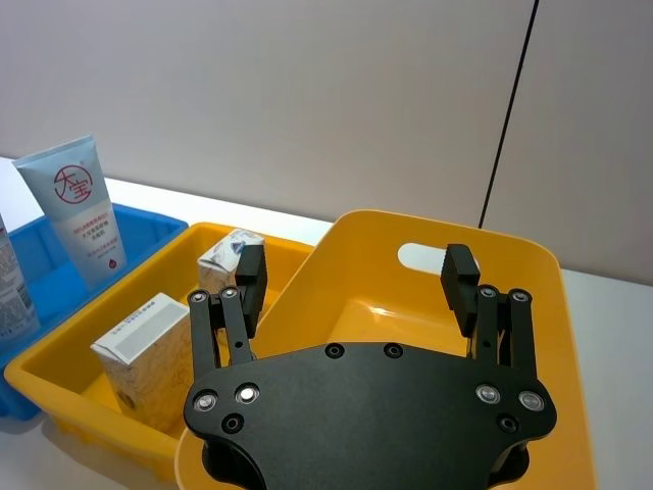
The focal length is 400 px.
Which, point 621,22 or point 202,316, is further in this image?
point 621,22

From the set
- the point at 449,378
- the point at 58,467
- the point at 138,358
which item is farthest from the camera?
the point at 58,467

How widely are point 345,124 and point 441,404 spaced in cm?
42.6

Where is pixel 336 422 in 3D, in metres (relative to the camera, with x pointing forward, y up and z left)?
(0.104, -0.047, -0.002)

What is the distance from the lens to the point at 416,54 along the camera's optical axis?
0.419 meters

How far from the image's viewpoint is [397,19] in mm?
410

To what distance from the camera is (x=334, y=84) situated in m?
0.469

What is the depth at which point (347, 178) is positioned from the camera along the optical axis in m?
0.527

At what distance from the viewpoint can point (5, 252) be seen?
1.098 ft

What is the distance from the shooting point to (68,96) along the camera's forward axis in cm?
65.4

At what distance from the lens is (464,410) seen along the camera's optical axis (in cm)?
10.6

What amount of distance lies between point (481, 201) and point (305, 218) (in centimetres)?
24.3

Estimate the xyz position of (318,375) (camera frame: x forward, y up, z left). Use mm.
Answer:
(116, -38, 3)

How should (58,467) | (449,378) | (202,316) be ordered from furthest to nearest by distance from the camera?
(58,467), (202,316), (449,378)

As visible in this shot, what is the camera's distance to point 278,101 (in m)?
0.509

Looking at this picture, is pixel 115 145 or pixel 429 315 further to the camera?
pixel 115 145

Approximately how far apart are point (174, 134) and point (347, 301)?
1.241ft

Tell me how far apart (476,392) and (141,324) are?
250mm

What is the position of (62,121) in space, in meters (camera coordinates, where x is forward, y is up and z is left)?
(0.692, 0.213, 0.463)

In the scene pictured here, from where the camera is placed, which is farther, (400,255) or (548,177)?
(400,255)

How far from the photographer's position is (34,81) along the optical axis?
66.9cm

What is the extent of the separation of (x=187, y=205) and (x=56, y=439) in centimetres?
38.3

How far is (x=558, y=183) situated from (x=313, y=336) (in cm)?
30.8
